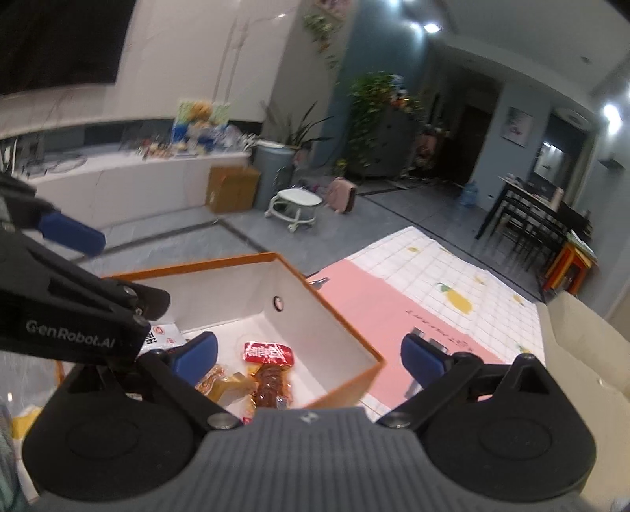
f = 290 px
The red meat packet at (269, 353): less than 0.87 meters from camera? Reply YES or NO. YES
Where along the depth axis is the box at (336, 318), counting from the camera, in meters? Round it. 0.3
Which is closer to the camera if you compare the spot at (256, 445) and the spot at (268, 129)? spot at (256, 445)
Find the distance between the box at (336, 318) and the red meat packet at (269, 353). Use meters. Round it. 0.1
